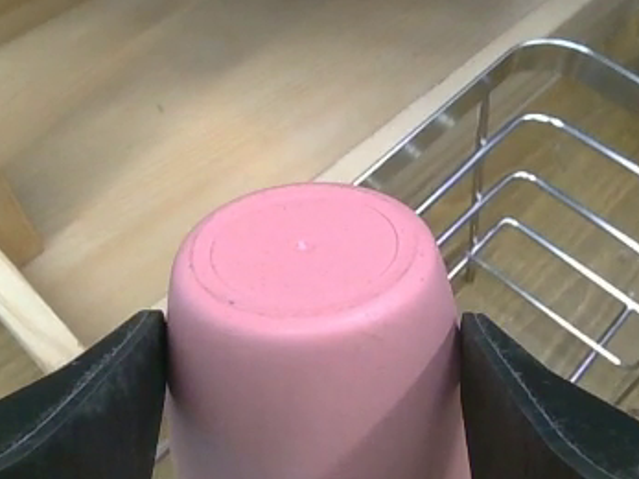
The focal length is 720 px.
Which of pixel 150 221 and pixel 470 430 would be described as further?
pixel 150 221

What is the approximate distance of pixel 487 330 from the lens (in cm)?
13.2

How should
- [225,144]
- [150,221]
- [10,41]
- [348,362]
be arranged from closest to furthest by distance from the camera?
1. [348,362]
2. [150,221]
3. [225,144]
4. [10,41]

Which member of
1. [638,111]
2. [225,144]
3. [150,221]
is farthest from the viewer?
[225,144]

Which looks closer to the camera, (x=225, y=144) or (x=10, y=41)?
(x=225, y=144)

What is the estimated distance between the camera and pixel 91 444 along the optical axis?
0.334 feet

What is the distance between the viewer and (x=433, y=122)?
0.740 ft

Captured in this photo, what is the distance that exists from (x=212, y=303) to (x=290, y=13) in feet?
1.009

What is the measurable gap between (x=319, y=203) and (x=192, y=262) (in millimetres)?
30

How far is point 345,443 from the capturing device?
13.5 centimetres

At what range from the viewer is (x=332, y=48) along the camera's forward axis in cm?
39.4

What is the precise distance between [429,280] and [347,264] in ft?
0.053

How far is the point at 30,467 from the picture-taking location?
0.083 meters

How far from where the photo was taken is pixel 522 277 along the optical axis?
1.062 ft

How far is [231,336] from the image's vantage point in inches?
5.15

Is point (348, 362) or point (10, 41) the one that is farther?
point (10, 41)

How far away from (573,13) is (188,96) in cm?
19.6

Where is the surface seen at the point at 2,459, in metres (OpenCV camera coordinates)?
(-0.035, 0.024, 0.079)

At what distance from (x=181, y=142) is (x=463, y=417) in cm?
24.0

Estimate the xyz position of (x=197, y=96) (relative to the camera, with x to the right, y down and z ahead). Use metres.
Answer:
(-0.062, -0.073, 0.373)

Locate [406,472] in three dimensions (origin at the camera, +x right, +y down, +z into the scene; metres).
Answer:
(0.017, 0.046, 0.142)

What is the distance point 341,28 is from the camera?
0.404 metres

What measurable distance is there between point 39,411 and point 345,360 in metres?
0.054
